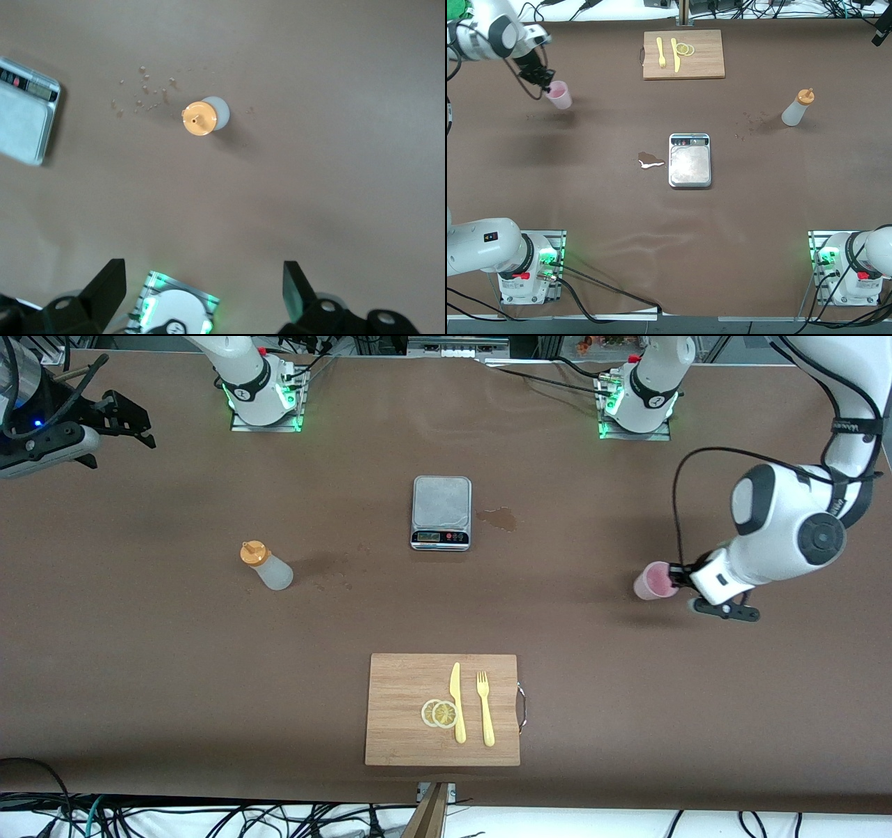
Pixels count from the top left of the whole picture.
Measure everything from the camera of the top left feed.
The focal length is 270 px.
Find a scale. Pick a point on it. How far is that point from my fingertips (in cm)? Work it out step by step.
Where the fingertips would meet: at (206, 266), depth ~ 16.4 cm
Scale: at (25, 111), depth ~ 57.5 cm
Forward = object depth - fingertip depth = 57.5 - 16.4 = 41.1 cm
Right of the fingertips ~ -41.9 cm
Down from the fingertips ~ -18.2 cm
Straight-line distance = sqrt(forward**2 + right**2 + down**2) = sqrt(41.1**2 + (-41.9)**2 + (-18.2)**2) = 61.4 cm
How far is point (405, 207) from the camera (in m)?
0.588
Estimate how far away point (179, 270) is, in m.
0.682
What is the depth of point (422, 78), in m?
0.522
